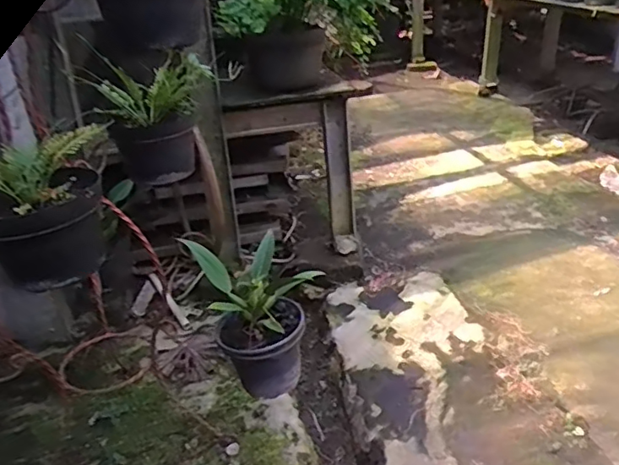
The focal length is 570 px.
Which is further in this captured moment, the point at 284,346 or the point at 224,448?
the point at 224,448

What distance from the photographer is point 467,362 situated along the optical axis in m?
1.356

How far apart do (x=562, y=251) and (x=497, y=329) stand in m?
0.468

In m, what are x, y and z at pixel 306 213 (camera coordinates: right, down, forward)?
(-0.013, -0.071, 2.130)

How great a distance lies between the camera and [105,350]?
1.445 meters

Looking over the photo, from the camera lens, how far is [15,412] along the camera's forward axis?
1.317 metres

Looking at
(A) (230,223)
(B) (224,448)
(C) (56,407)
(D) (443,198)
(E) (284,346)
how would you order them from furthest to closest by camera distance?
(D) (443,198), (A) (230,223), (C) (56,407), (B) (224,448), (E) (284,346)

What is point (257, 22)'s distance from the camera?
1.309 meters

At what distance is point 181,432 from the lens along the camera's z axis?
1240 mm

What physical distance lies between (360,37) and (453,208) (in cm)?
73.2

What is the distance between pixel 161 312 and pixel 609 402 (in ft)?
3.642

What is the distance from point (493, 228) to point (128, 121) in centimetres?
130.6

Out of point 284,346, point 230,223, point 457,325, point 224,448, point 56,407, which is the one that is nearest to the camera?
point 284,346

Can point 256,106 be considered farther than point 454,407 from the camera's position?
Yes

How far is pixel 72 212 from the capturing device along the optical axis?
2.406ft

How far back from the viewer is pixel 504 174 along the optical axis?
2.364 meters

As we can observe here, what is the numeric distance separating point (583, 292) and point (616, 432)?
0.519 metres

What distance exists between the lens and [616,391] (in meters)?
1.228

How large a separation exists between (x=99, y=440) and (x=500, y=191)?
65.75 inches

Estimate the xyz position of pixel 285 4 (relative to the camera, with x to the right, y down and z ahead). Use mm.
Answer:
(-59, -569, 1420)

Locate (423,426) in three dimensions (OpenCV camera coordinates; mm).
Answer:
(240, 408, 1195)

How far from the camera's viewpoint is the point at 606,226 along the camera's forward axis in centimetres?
189.7

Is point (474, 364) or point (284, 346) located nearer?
point (284, 346)
